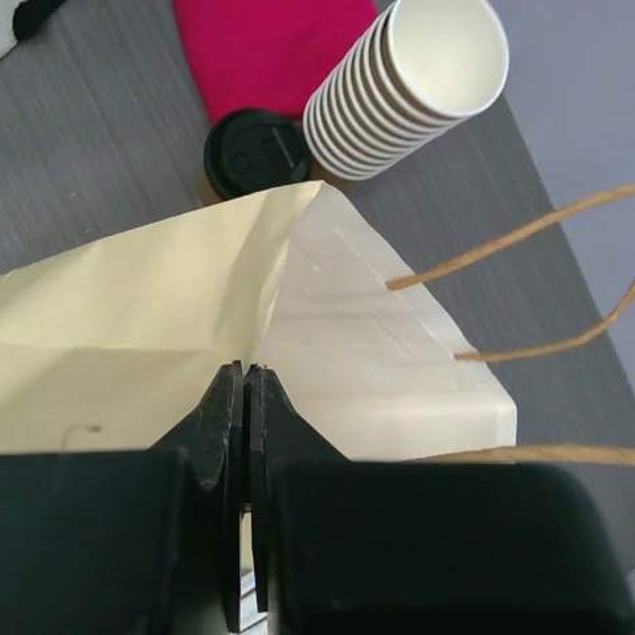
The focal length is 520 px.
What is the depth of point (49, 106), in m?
0.453
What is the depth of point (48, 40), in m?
0.460
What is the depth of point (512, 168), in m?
0.626
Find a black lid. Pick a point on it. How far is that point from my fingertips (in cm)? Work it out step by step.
Where the fingertips would meet: at (250, 379), depth ≈ 14.9 cm
Black lid: at (255, 151), depth ≈ 40.0 cm
Ahead = object depth - fingertip depth = 40.0 - 14.9 = 25.1 cm
Right of the fingertips ≈ 0.0 cm
Down from the fingertips ≈ -14.6 cm
Straight-line distance = √(ahead² + right² + down²) = √(25.1² + 0.0² + (-14.6)²) = 29.0 cm
